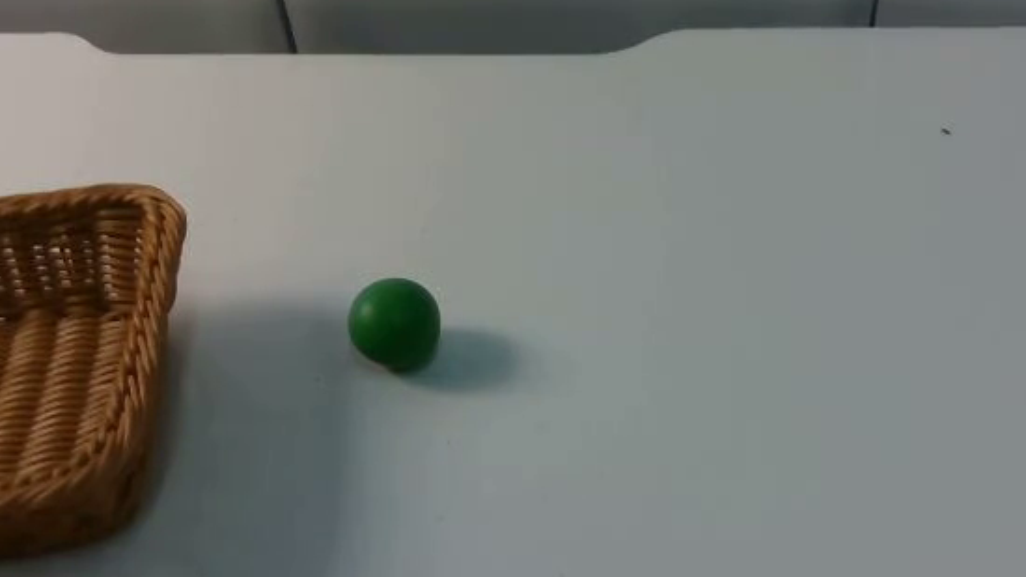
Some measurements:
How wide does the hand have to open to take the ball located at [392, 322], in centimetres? 4.4 centimetres
